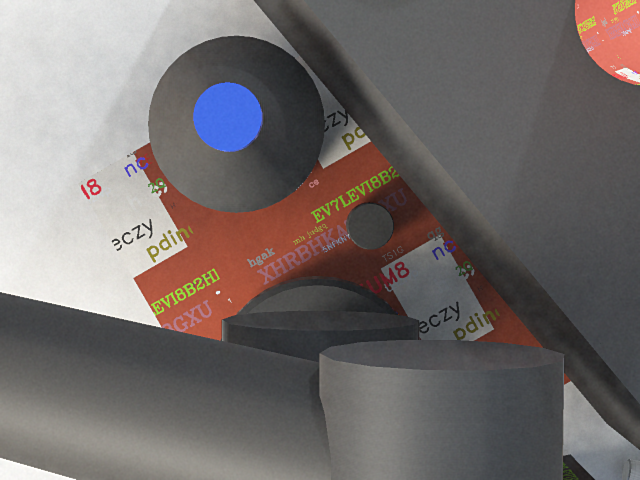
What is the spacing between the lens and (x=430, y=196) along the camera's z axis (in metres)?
0.803

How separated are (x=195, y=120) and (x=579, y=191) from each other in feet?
0.572

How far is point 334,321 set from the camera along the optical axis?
2.396ft

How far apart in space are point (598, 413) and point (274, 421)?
0.385 m

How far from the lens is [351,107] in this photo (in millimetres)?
835

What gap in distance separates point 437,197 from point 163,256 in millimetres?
229

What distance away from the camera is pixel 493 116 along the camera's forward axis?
0.606 meters

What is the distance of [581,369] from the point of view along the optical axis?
76.2 centimetres

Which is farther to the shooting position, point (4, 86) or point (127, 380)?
point (4, 86)

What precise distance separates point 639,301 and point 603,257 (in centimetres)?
2.6

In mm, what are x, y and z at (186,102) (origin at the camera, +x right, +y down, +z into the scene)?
(-62, -64, 634)

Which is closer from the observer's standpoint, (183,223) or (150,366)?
(150,366)

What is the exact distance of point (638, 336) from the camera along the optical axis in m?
0.611

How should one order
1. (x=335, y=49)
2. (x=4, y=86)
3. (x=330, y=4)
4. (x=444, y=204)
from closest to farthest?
1. (x=330, y=4)
2. (x=335, y=49)
3. (x=444, y=204)
4. (x=4, y=86)

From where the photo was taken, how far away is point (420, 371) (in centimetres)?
54.3

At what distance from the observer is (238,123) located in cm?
59.6

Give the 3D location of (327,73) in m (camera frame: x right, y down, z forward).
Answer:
(0.004, -0.099, 0.802)
